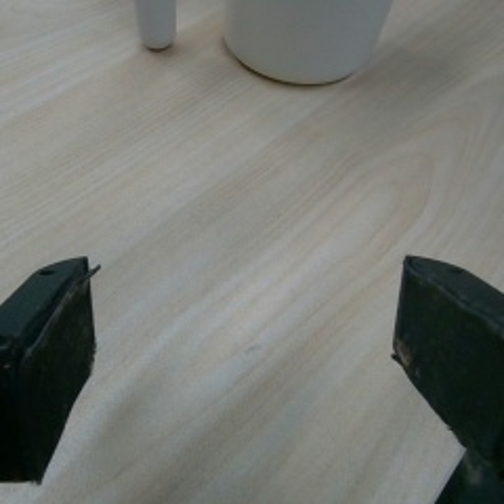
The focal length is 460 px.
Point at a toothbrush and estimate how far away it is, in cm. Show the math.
Location: (154, 26)
Edge pixels: (139, 25), (175, 25)
Apparent size = 175 - 139 = 36 px
Physical size ≈ 1.6 cm
Distance from the camera = focal length · physical size / apparent size = 460 · 1.6 / 36 = 20.4 cm
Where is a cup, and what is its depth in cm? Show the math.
Location: (305, 40)
Edge pixels: (225, 42), (374, 42)
Apparent size = 374 - 225 = 149 px
Physical size ≈ 6.5 cm
Distance from the camera = focal length · physical size / apparent size = 460 · 6.5 / 149 = 20.1 cm
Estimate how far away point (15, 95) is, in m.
0.19
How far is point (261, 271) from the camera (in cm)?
15.0
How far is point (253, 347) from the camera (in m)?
0.14
